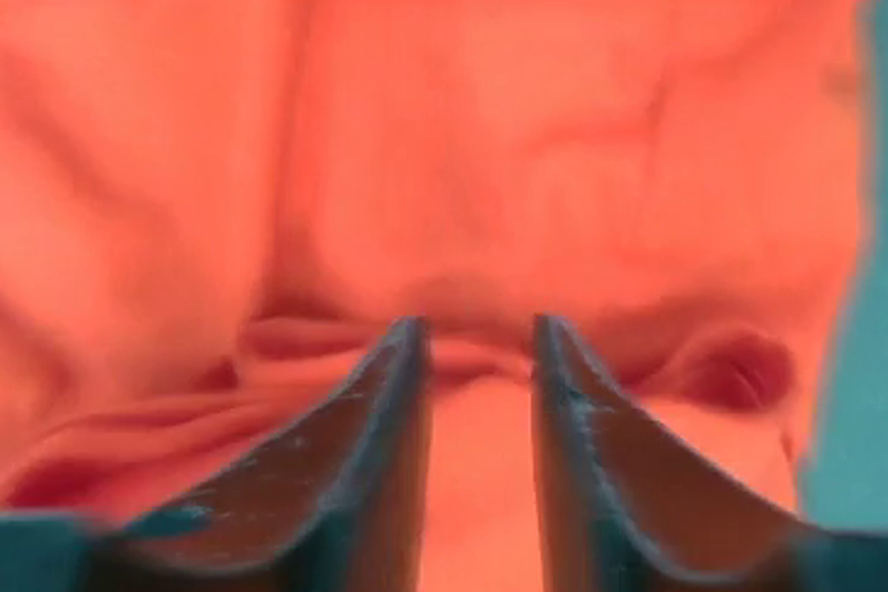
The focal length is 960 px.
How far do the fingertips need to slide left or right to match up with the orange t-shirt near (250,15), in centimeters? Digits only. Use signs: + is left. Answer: 5.0
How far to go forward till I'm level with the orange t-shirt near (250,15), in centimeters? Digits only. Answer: 8.3
